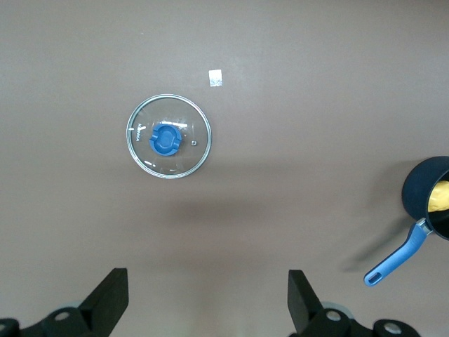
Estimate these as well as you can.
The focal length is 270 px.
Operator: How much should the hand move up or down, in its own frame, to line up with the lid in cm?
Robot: Up by 9.8 cm
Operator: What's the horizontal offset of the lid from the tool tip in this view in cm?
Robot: Left by 10.4 cm
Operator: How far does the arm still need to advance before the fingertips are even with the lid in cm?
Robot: 37.8 cm
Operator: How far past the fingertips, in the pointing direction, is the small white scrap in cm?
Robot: 38.8 cm
